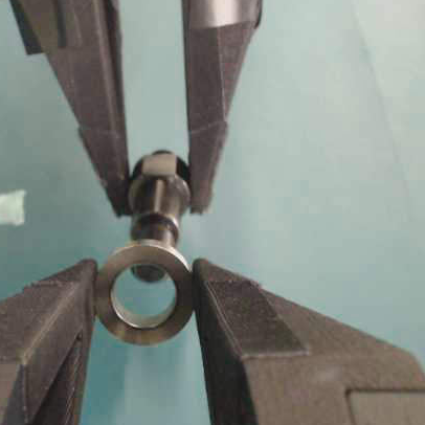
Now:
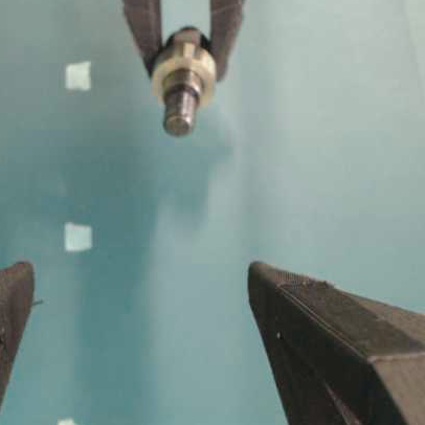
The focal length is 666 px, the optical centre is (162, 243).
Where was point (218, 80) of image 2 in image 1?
[199, 212]
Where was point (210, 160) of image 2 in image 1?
hidden
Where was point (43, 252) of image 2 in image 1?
out of view
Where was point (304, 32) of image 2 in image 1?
[291, 144]
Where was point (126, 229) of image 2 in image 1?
[88, 392]
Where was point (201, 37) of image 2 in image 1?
[177, 161]
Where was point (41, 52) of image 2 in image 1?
out of view
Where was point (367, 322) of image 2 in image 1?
on the gripper
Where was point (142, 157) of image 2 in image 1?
hidden
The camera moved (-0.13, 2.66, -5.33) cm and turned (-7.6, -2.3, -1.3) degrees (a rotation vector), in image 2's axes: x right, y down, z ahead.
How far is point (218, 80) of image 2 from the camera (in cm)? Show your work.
Match in image 1: (199, 212)
Lens distortion: small
Corrected for the turn = (199, 212) rotated by (7.6, 2.3, 1.3) degrees = (228, 123)
Disparity in y = 123 - 80 = 43 px
Pixels from centre = 123 - 243 = -120 px
Depth = (focal length * move down - pixels from centre * move ahead) / disparity = (666 * 2.66 - (-120) * (-5.33)) / 43 = (1771.56 - 639.6) / 43 = 1131.96 / 43 = 26.3 cm
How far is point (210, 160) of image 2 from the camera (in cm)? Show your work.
Match in image 1: hidden, so can't triangulate
Estimated depth ~ 31.3 cm
